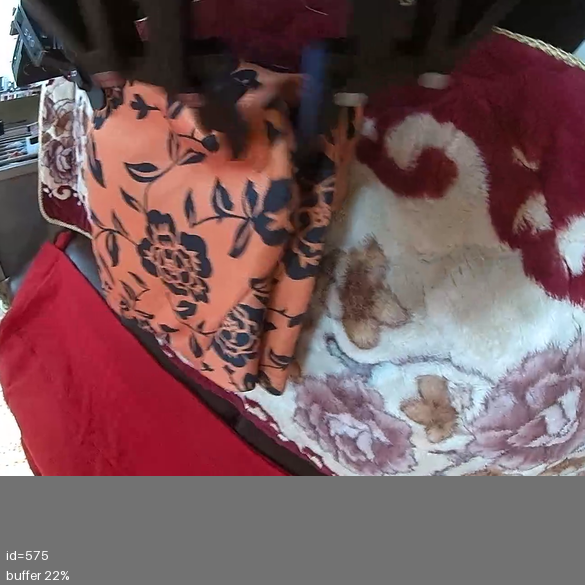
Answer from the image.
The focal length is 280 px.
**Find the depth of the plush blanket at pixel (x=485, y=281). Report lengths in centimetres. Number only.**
10.8

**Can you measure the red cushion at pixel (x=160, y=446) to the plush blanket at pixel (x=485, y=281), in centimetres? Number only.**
48.6

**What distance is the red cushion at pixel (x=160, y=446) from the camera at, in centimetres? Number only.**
32.0

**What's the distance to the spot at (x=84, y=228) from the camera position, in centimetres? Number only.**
58.1

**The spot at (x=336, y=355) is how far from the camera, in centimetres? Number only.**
19.0

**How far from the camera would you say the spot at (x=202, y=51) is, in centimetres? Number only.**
6.4

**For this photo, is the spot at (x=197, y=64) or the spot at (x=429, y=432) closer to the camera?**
spot at (x=197, y=64)

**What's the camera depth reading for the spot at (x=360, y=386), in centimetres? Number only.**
17.9

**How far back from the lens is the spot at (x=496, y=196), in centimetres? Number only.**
9.8

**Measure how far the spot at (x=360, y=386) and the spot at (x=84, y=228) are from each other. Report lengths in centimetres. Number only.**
72.7

